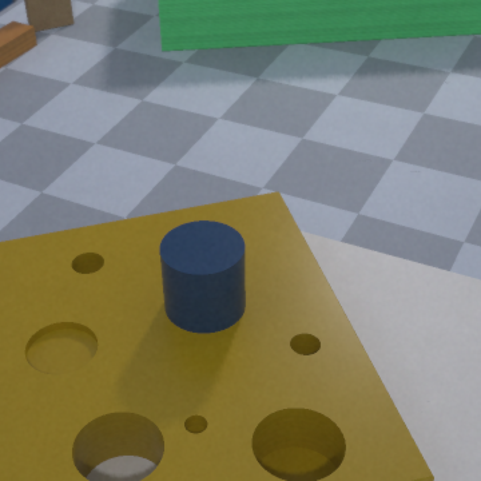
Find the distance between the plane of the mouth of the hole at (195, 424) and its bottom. 0.6 cm
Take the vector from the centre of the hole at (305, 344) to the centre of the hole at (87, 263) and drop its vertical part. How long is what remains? 11.0 cm
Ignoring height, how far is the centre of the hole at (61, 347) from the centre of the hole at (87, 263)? 5.4 cm
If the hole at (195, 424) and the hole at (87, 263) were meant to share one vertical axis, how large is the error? 10.8 cm
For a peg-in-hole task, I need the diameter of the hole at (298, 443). 3.4 cm
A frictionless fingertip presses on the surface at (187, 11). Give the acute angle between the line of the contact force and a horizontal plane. 0 deg
